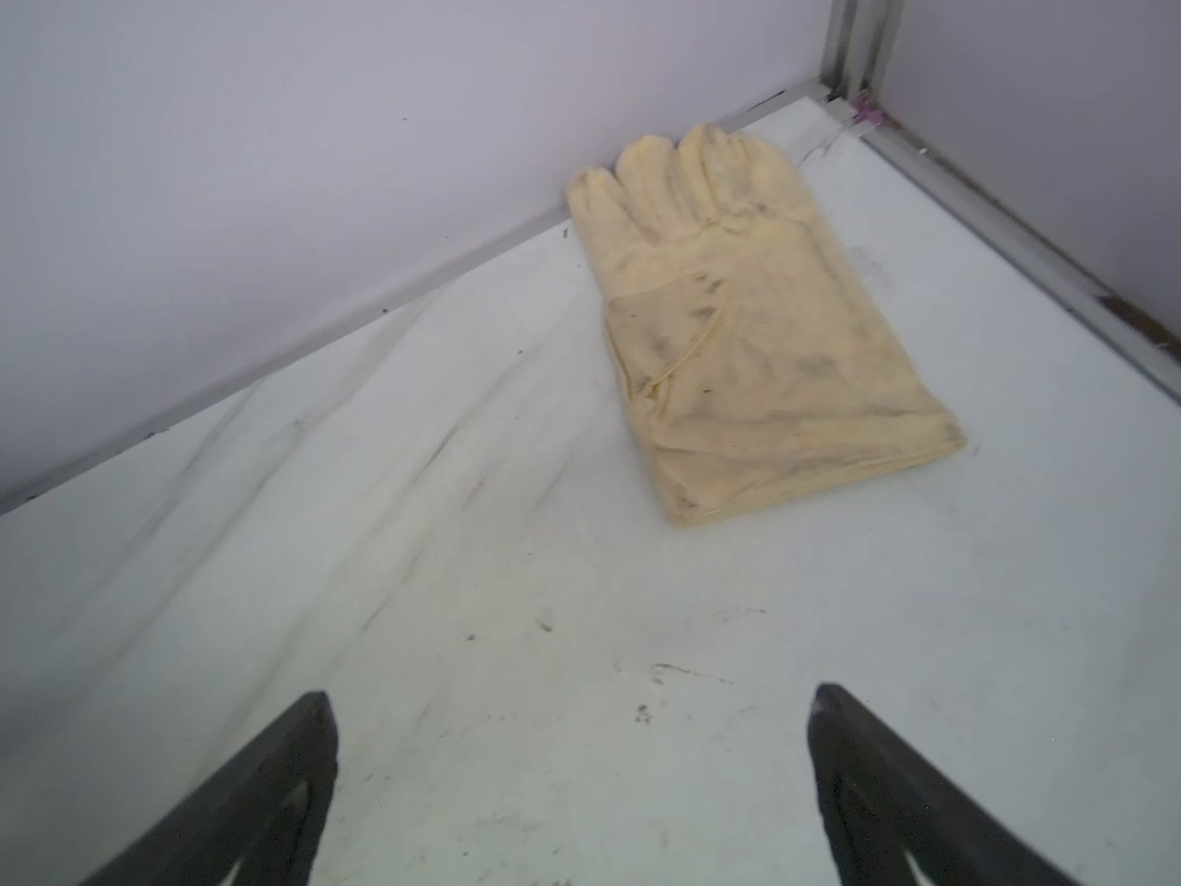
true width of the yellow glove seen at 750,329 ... 13.5 cm
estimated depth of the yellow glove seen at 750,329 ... 26.6 cm
